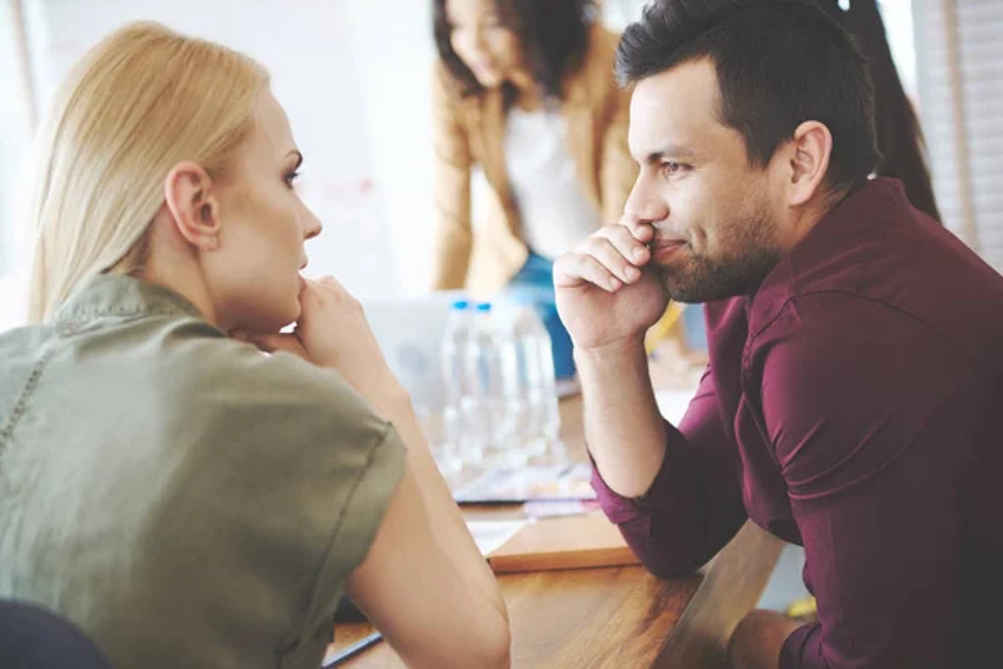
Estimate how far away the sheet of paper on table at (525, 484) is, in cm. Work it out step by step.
Endpoints: (455, 493), (593, 487)
Actual size ≈ 20.2 cm
Size in the image = √((593 − 455)² + (493 − 487)²) = 138 px
Focal length ≈ 1090 px
Depth = focal length × actual size ÷ size in the image = 1090 × 20.2 ÷ 138 = 159.6 cm
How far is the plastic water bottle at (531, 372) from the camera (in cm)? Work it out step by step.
Endpoints: (522, 304), (548, 463)
Actual size ≈ 31.2 cm
Size in the image = √((548 − 522)² + (463 − 304)²) = 161 px
Depth = focal length × actual size ÷ size in the image = 1090 × 31.2 ÷ 161 = 211.2 cm
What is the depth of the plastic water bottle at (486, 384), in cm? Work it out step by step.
Endpoints: (489, 302), (489, 465)
Actual size ≈ 31.3 cm
Size in the image = 465 − 302 = 163 px
Depth = focal length × actual size ÷ size in the image = 1090 × 31.3 ÷ 163 = 209.3 cm
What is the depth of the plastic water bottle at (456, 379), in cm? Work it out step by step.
Endpoints: (456, 299), (455, 480)
Actual size ≈ 33.5 cm
Size in the image = √((456 − 455)² + (480 − 299)²) = 181 px
Depth = focal length × actual size ÷ size in the image = 1090 × 33.5 ÷ 181 = 201.7 cm
